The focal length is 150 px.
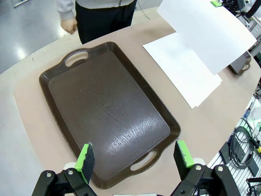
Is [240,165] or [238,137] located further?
[238,137]

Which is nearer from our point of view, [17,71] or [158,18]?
[158,18]

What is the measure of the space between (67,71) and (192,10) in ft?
1.480

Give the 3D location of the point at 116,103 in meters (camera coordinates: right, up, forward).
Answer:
(-0.039, -0.010, 0.435)

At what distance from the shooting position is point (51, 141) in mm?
371

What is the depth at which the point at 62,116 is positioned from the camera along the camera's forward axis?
39.6 cm

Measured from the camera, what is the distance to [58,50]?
59.70 inches

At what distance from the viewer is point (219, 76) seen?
554mm

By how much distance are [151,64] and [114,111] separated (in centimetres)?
22.0

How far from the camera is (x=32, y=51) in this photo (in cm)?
147.2

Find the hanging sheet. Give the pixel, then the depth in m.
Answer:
(208, 37), 0.374 m

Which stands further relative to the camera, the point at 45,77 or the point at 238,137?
the point at 238,137

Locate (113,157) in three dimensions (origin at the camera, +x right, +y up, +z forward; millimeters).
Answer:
(-43, -157, 376)

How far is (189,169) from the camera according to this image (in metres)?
0.096

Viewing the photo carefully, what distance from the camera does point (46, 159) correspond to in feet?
1.140

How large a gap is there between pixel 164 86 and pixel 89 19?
492 millimetres

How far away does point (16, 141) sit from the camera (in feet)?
3.625

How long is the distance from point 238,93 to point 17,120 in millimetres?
1761
